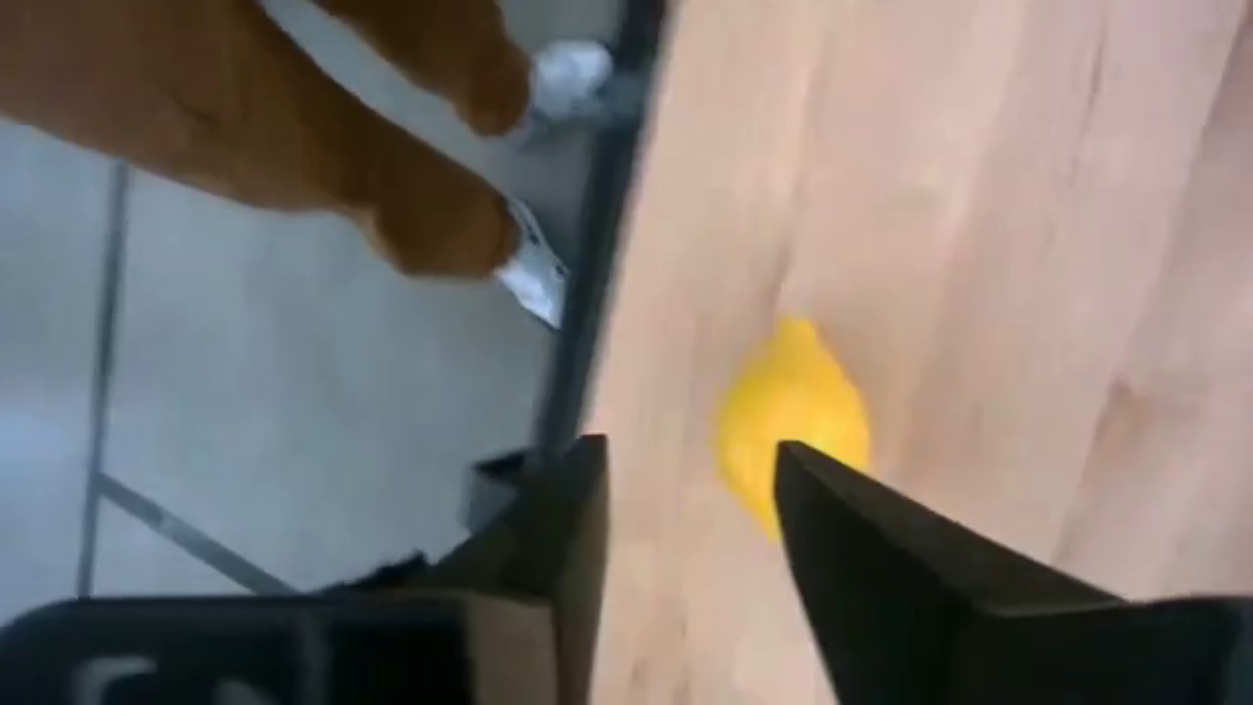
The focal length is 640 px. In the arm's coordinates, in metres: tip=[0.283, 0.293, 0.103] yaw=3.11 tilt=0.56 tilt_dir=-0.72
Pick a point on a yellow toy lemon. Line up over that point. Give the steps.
Yellow toy lemon: at (793, 400)
Where the gripper would land: (776, 422)
Gap right in the picture: about 0.004 m
Gap up in the picture: about 0.006 m
Picture right, in the arm's axes = (cos(yaw), sin(yaw)) = (cos(3.11), sin(3.11)) = (-1.000, 0.032)
Picture up, in the arm's axes = (-sin(yaw), cos(yaw)) = (-0.032, -1.000)
Move = gap right * picture right + gap up * picture up = 0.004 * (-1.000, 0.032) + 0.006 * (-0.032, -1.000) = (-0.004, -0.006) m
Target = tip + move = (0.283, 0.293) + (-0.004, -0.006) = (0.279, 0.287) m
Length of the move = sqrt((-0.004)^2 + (-0.006)^2) = 0.007 m
Lined up to begin with (within 0.02 m)? 0.007 < 0.02, so yes
